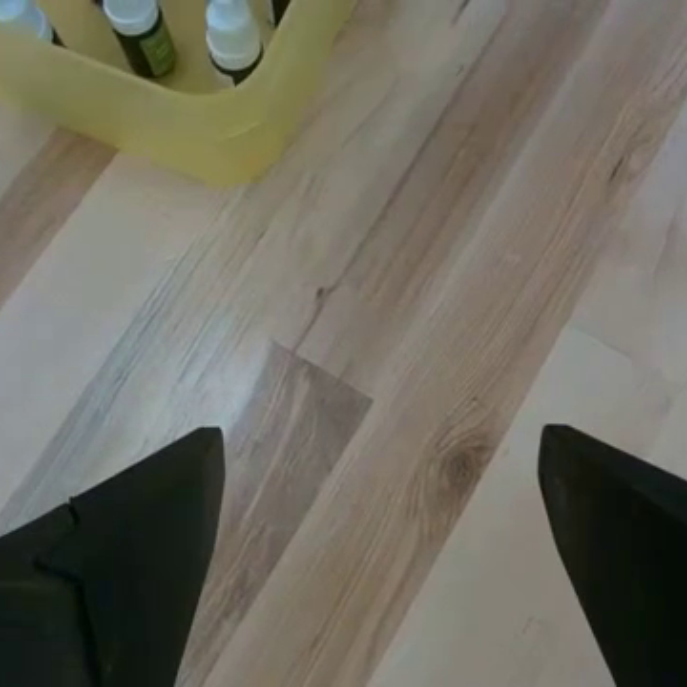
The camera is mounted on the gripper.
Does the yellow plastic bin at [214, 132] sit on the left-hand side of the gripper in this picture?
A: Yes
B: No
A
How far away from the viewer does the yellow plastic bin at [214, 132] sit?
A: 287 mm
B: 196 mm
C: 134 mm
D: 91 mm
B
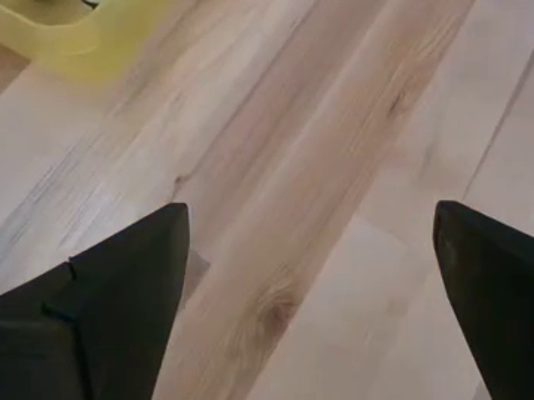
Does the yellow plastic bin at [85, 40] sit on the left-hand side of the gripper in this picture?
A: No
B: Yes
B
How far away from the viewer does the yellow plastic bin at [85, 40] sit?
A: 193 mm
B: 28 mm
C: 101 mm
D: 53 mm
A
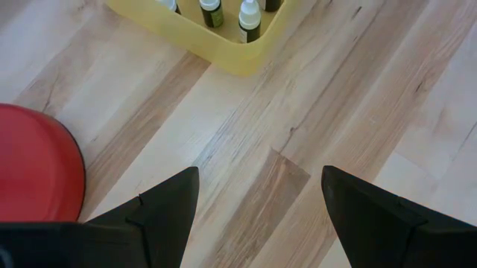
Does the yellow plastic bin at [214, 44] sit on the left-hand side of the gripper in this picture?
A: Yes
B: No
A
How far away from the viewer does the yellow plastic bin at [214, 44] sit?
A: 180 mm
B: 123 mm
A
